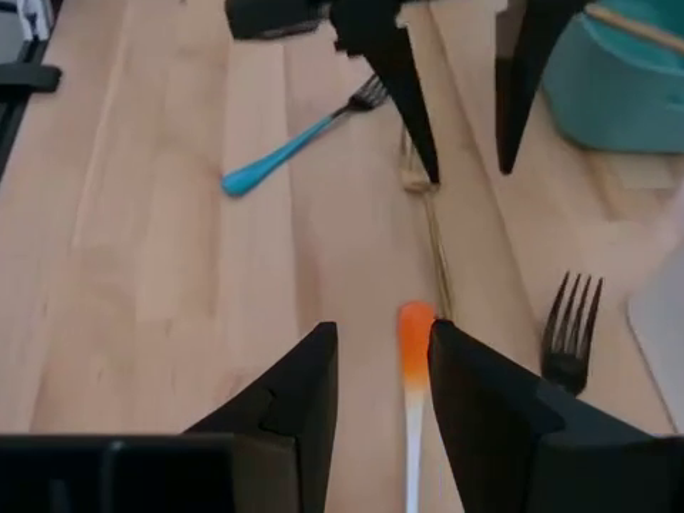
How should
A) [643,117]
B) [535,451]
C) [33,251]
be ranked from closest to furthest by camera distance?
[535,451] < [33,251] < [643,117]

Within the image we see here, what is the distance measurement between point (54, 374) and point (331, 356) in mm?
225

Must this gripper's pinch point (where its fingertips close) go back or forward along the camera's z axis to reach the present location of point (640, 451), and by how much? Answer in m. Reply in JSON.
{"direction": "back", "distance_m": 0.066}

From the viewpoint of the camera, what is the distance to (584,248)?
0.974 ft

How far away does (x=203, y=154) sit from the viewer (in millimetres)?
329

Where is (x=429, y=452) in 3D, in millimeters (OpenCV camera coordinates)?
(44, 98, 231)

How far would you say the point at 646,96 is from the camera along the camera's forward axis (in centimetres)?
29.3

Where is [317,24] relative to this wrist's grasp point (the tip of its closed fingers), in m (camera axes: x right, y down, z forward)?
(-0.022, -0.117, 0.086)

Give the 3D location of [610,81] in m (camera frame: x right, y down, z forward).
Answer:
(0.174, -0.113, 0.296)

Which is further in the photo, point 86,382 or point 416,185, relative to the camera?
point 416,185

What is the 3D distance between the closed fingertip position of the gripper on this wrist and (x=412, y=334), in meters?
0.156

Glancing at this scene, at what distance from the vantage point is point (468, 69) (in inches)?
15.11

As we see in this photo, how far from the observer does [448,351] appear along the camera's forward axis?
9.1 cm

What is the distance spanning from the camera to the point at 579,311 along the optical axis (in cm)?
26.9

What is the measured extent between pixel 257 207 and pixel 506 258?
164mm

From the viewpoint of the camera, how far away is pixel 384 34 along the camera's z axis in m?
0.182

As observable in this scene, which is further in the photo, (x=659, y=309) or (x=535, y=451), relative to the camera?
(x=659, y=309)

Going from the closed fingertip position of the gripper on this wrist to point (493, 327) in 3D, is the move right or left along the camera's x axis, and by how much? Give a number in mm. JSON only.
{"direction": "right", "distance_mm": 77}

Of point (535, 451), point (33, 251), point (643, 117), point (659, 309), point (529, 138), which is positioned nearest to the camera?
point (535, 451)

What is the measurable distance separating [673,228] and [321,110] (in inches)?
10.26

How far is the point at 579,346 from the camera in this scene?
0.260 meters

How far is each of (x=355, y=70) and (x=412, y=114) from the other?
0.657ft

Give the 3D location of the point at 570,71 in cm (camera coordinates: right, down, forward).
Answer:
(15.8, -12.7, 31.7)

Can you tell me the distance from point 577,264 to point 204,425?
0.284 m

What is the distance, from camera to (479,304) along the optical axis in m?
0.274

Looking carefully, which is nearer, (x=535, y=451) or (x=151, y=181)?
(x=535, y=451)

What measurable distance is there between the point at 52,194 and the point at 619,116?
386 millimetres
